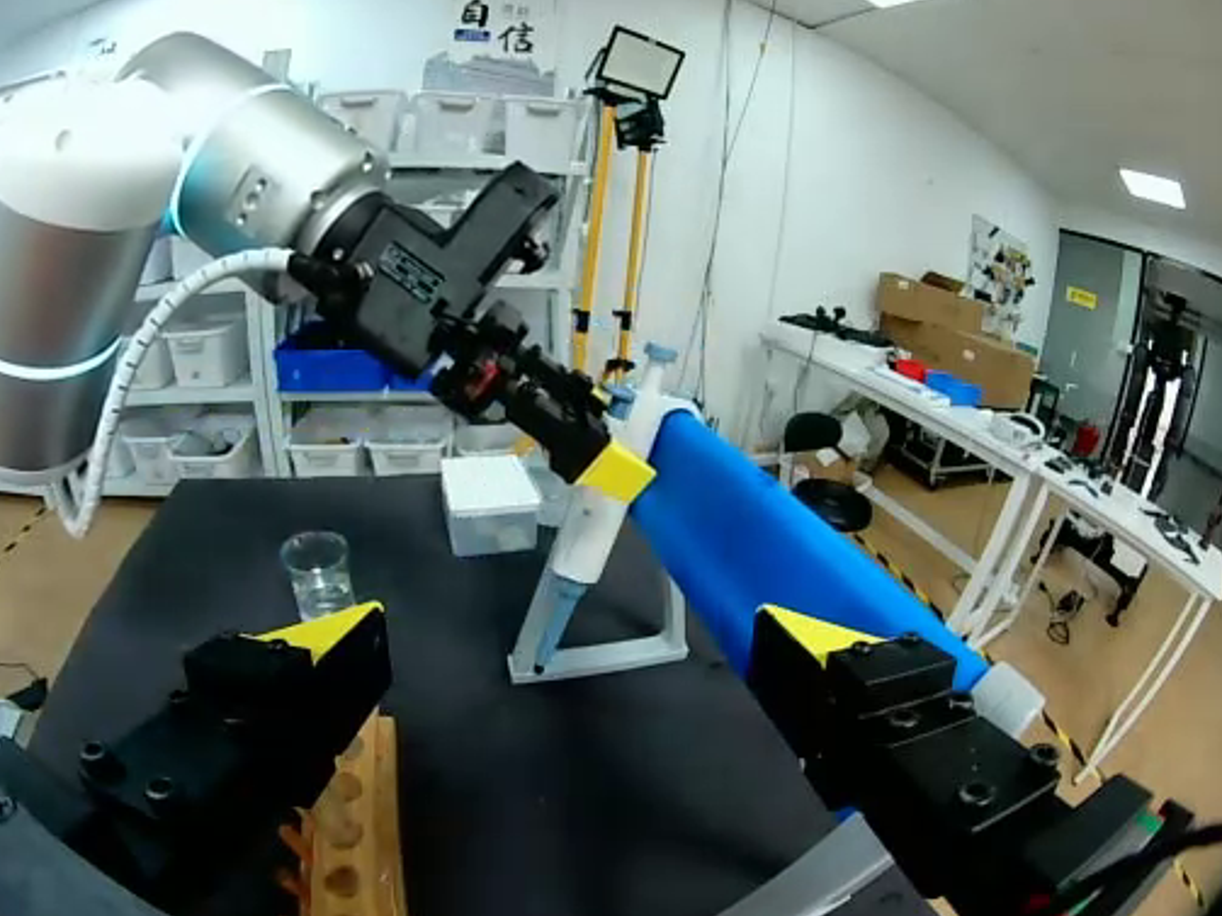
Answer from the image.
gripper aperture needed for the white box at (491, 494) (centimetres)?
The white box at (491, 494) has a width of 10.6 centimetres.
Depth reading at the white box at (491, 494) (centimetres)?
The white box at (491, 494) sits 58.0 centimetres from the camera.
